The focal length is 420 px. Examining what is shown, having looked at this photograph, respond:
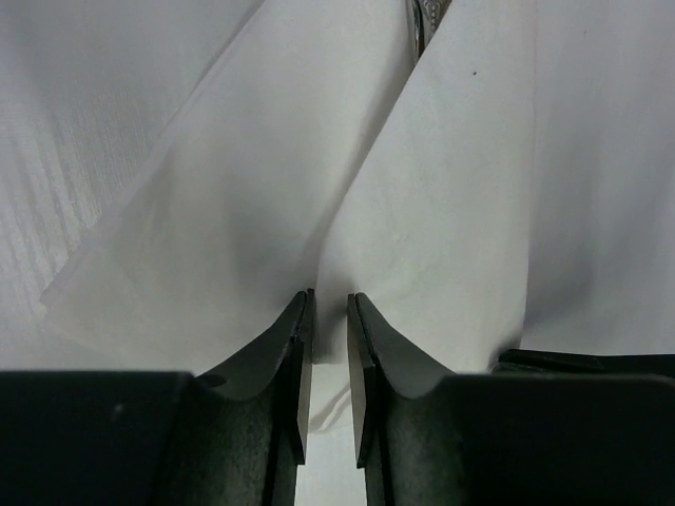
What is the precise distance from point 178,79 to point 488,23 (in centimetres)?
9.6

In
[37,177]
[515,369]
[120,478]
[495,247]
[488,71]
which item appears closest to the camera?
[120,478]

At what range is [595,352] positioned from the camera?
22.2 centimetres

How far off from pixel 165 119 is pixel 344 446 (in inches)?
6.09

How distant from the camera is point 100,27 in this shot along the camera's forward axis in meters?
0.10

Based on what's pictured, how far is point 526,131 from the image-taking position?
0.486ft

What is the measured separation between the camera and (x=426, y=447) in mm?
45

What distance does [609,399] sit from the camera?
3.3 cm

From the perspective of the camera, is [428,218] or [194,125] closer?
[194,125]

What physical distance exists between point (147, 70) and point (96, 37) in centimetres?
1.3

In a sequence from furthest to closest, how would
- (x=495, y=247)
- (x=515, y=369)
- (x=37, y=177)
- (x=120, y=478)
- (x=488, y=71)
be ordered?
(x=515, y=369), (x=495, y=247), (x=488, y=71), (x=37, y=177), (x=120, y=478)

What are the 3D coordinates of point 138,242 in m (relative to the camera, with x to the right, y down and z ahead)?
(-0.062, -0.004, 0.127)

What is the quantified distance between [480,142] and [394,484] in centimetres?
11.8

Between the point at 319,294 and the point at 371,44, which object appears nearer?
the point at 371,44

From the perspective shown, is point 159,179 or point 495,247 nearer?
point 159,179

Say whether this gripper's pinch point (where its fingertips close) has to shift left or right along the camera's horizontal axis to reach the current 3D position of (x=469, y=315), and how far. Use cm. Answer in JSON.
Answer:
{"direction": "right", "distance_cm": 5.9}

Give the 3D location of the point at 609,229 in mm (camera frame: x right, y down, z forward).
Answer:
(125, -12, 189)

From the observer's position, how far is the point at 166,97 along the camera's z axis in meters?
0.12

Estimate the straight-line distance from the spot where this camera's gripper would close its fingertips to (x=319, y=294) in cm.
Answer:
0.6

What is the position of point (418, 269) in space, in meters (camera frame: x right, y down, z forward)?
(0.030, 0.005, 0.158)

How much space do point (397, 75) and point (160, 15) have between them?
0.07 meters

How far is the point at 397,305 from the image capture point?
0.16 metres

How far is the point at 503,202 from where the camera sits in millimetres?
157

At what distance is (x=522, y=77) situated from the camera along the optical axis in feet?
0.46

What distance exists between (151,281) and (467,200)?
4.47 inches

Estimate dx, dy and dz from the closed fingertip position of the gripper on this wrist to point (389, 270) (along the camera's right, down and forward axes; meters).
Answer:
(0.022, -0.013, 0.005)

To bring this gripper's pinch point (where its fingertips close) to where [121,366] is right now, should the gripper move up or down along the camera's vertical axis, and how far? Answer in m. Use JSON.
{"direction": "down", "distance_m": 0.020}
